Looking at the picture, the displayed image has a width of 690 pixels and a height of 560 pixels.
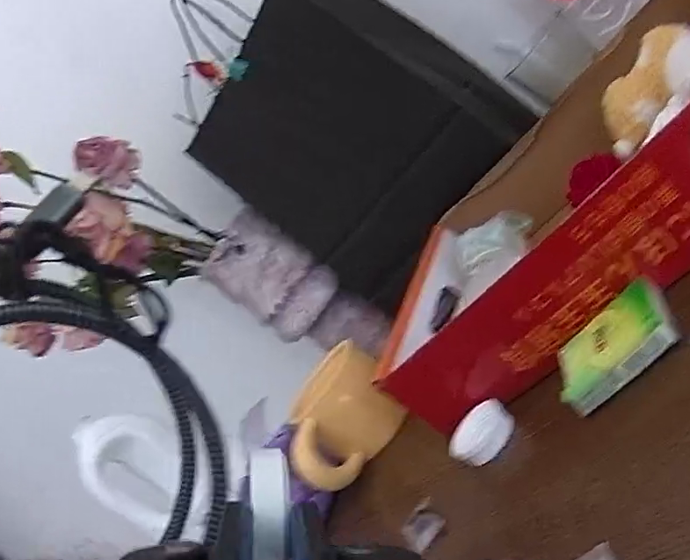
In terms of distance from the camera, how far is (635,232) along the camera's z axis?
318 mm

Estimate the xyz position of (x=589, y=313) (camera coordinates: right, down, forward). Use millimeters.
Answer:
(139, 16, 355)

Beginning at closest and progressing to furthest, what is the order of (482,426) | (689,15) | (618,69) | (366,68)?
(482,426), (689,15), (618,69), (366,68)

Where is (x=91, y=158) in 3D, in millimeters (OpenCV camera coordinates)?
(-267, -137, 660)

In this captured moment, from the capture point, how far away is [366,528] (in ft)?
1.57

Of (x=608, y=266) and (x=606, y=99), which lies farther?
(x=606, y=99)

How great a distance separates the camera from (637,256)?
0.33 m

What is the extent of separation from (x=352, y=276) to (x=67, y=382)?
82.6 centimetres

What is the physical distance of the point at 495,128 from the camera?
1.855ft

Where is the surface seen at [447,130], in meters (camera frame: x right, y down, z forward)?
(0.094, -0.136, 0.580)

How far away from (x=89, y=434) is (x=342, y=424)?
27.6cm

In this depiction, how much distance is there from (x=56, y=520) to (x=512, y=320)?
6.015 ft

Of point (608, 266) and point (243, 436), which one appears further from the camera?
point (243, 436)

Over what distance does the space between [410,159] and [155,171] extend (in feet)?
1.34

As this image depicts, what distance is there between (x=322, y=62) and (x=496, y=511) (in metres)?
0.42

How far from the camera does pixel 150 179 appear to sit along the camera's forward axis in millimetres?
877

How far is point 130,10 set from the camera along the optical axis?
0.73 meters

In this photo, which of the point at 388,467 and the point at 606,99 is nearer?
the point at 606,99

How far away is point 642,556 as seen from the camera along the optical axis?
8.68 inches

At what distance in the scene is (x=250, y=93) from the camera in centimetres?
64.1

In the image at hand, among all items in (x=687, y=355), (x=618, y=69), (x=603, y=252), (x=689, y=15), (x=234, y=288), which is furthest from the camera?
(x=234, y=288)

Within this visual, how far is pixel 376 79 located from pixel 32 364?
3.459 ft

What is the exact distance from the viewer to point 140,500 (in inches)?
24.80
